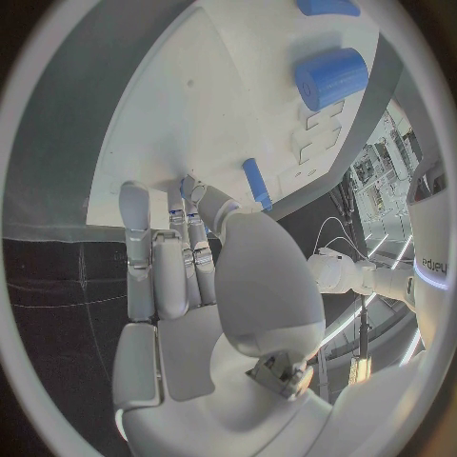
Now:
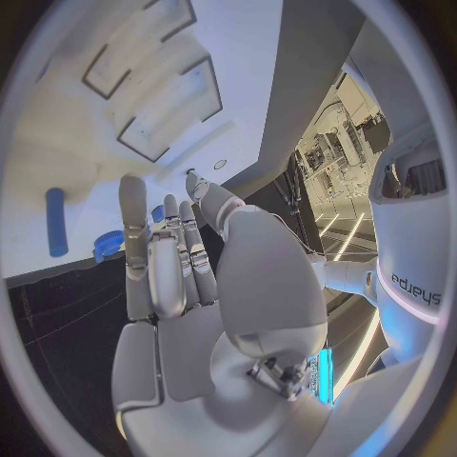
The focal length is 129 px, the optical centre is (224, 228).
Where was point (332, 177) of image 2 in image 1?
[382, 192]
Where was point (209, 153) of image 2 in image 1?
[311, 164]
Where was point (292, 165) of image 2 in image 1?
[347, 176]
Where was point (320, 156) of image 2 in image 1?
[369, 168]
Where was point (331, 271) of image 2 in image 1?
[379, 277]
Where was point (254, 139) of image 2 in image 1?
[332, 157]
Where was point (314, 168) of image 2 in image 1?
[364, 182]
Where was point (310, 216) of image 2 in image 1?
[361, 232]
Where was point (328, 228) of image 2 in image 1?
[376, 251]
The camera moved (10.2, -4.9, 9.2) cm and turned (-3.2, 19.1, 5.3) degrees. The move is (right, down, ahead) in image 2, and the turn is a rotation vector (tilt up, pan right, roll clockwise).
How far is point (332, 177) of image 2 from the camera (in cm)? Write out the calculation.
In image 1: (382, 192)
Lens distortion: too large to triangulate
Depth by eye ≈ 258.8 cm
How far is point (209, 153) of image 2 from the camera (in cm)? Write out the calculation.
In image 1: (311, 164)
Lens distortion: too large to triangulate
Depth by eye ≈ 15.4 cm
